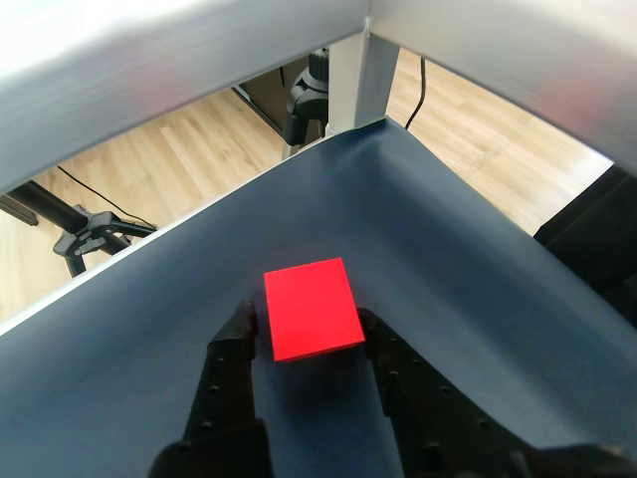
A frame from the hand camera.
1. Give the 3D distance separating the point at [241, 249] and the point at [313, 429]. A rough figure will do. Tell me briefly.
~4 in
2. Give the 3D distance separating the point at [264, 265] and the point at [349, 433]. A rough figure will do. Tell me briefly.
~4 in
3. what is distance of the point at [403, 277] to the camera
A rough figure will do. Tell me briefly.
Its depth is about 6 in.
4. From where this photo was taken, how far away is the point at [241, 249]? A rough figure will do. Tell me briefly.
Roughly 6 in from the viewpoint.
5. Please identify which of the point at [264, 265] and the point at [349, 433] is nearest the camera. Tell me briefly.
It looks like the point at [349, 433] is nearer.
